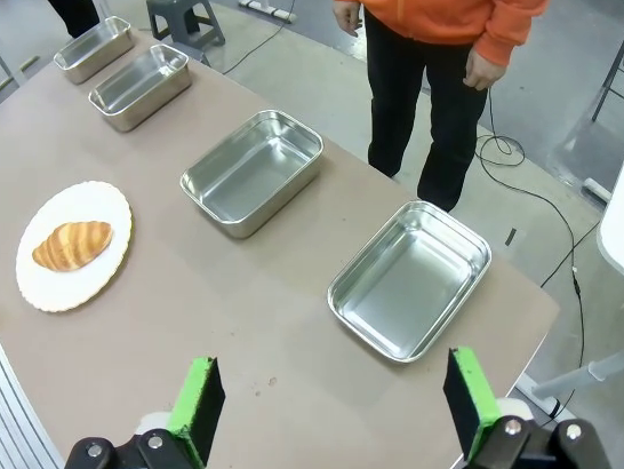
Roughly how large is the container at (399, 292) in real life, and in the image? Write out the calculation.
Actual size ≈ 18.2 cm
Edges: (362, 338), (455, 221)
Apparent size = √((455 - 362)² + (338 - 221)²) = 149 px
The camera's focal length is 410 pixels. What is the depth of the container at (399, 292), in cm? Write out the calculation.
Distance from the camera = focal length · actual size / apparent size = 410 · 18.2 / 149 = 50.1 cm
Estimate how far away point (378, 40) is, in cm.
97.6
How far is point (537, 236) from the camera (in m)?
1.511
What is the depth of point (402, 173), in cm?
170.1
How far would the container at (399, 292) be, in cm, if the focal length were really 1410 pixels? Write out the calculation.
Distance from the camera = focal length · actual size / apparent size = 1410 · 18.2 / 149 = 172.2 cm
